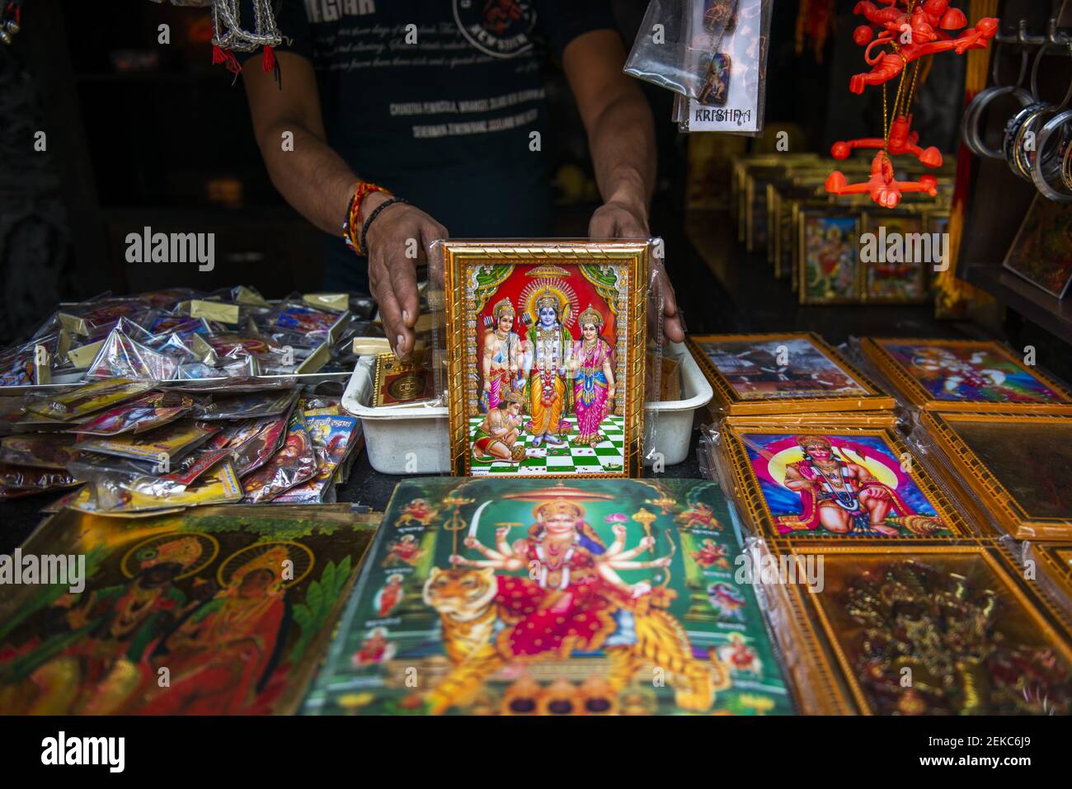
(1) Which is further into the scene, the metal bangle at (1017,136) or the packaged laminated card at (552,606)?
Solution: metal bangle
(2) How long do you think the orange bracelet at (356,214) is? (in inches)
Solution: 3
(3) Please estimate the real-world length of the white plastic tray, taking its longest visible dimension. (in inches)
Solution: 12
(4) Determine the length of the metal bangle at (1017,136). (in inches)
Solution: 3
